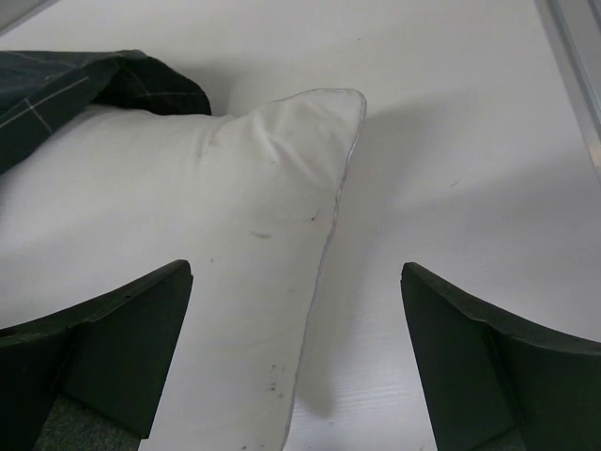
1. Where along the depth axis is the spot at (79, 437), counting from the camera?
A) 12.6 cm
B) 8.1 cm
B)
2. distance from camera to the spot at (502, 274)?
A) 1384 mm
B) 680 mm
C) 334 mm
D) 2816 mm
C)
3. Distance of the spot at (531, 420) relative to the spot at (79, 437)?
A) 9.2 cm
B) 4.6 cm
A)
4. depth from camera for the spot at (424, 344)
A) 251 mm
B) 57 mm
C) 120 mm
C)
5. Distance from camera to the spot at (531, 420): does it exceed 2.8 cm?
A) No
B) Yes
B)
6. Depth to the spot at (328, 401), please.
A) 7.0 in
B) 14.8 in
B)
